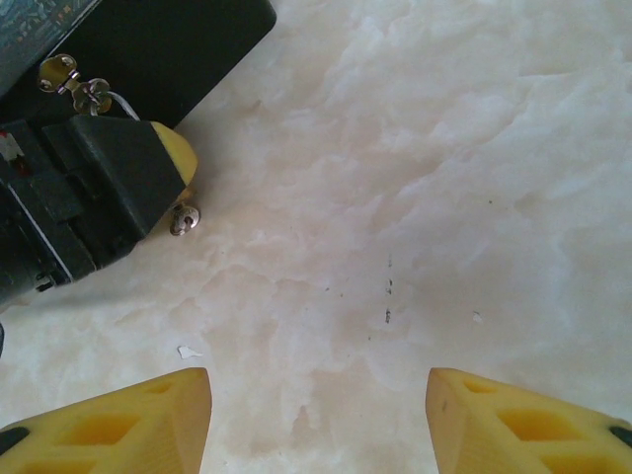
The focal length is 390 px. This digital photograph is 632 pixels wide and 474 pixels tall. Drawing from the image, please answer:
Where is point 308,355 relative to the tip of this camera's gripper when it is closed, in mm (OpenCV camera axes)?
(-4, 22, 101)

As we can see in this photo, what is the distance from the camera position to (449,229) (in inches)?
7.40

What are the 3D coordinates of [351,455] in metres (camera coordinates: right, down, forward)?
(0.016, 0.097, 0.175)

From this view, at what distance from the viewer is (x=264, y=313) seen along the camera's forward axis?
208mm

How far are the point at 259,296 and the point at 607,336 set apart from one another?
160 mm

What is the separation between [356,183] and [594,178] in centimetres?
11.0

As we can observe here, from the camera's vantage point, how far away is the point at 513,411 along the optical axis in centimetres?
7.1

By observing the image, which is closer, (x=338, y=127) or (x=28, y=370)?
(x=338, y=127)

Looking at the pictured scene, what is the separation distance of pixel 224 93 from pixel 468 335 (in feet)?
0.688

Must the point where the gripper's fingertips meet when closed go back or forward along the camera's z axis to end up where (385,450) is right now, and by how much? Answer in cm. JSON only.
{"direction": "forward", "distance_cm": 7.8}

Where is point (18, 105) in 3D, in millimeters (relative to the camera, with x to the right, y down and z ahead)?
(-144, -66, 186)

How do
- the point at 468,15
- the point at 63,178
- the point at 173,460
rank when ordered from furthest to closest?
the point at 468,15
the point at 63,178
the point at 173,460

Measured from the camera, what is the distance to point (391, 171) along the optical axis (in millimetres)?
206

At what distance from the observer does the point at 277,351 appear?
20.0 centimetres

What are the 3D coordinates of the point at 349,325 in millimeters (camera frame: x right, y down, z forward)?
(16, 41, 192)

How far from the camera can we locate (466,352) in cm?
17.2

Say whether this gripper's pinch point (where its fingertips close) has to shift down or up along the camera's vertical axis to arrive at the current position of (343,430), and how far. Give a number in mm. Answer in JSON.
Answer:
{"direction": "down", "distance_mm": 52}

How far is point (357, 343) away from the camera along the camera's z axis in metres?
0.188

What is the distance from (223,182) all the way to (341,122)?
8.0 cm

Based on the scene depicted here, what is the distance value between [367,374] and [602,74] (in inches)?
7.17

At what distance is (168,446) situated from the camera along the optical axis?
0.228 ft

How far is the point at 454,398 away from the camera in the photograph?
76 millimetres

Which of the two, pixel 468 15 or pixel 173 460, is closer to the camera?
pixel 173 460

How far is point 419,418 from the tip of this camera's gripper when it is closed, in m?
0.099

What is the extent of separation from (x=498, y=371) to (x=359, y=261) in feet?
0.260

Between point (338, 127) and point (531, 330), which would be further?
point (338, 127)

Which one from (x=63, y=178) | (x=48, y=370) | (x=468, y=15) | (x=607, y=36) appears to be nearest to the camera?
(x=63, y=178)
